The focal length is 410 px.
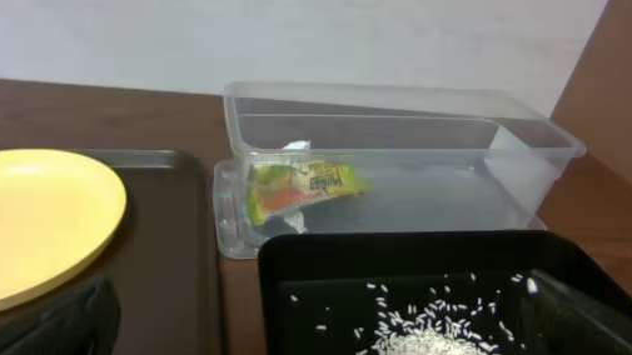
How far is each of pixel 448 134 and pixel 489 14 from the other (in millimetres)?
240

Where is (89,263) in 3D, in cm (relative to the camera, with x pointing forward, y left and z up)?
(29.7, 16.6, -6.3)

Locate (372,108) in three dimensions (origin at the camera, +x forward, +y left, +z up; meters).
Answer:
(0.438, -0.061, 0.076)

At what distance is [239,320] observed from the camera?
11.19 inches

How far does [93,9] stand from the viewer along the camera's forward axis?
0.51 m

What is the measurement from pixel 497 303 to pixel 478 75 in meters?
0.42

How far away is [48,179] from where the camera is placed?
36.5 centimetres

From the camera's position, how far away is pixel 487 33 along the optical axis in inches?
23.63

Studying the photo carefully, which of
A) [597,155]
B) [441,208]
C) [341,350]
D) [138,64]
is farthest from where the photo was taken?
[597,155]

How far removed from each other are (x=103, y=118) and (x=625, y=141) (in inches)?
27.78

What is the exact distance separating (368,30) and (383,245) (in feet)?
1.20

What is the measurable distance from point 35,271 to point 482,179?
0.37 meters

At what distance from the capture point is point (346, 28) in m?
0.57

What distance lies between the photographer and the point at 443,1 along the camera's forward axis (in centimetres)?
56.6

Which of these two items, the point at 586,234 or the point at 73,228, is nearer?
the point at 73,228

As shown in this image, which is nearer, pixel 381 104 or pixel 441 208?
pixel 441 208

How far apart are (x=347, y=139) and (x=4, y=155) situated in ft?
1.08

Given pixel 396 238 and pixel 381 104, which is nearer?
pixel 396 238

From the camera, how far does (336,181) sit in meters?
0.34

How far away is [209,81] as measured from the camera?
0.58 m

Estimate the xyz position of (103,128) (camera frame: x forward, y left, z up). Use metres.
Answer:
(0.472, 0.251, 0.059)

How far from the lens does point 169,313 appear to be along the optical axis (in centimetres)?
27.8

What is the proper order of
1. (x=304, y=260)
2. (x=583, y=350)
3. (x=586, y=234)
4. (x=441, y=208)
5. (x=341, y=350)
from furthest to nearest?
1. (x=586, y=234)
2. (x=441, y=208)
3. (x=304, y=260)
4. (x=341, y=350)
5. (x=583, y=350)
